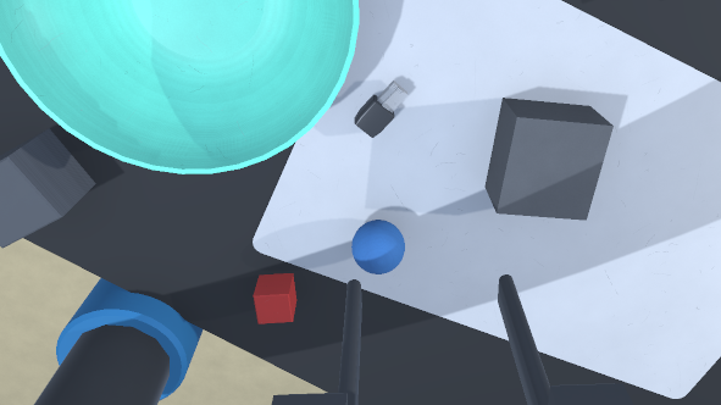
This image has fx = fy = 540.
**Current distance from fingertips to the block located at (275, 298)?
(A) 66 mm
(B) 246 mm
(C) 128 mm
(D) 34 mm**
B

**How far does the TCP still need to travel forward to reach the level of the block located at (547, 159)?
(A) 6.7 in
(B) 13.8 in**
A

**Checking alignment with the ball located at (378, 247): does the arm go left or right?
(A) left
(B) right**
A

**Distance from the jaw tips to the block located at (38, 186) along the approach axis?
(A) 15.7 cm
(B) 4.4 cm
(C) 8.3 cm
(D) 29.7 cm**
A

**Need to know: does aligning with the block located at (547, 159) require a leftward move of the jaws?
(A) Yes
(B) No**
B

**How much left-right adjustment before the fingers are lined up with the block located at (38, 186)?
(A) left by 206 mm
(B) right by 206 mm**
A

